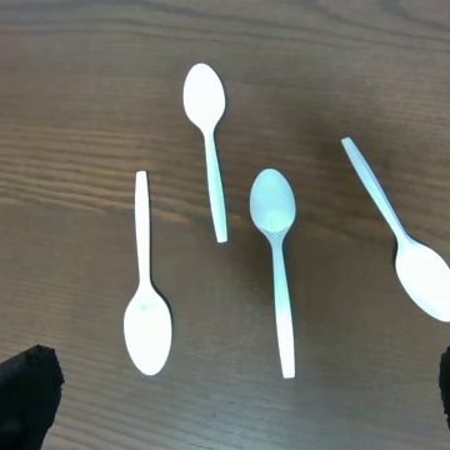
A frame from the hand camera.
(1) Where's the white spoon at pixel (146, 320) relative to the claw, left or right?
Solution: Left
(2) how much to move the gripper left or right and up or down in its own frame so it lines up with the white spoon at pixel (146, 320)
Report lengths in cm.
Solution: Left: 7.6 centimeters, down: 13.4 centimeters
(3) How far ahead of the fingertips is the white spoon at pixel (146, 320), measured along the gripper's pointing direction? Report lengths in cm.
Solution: 18.1 centimeters
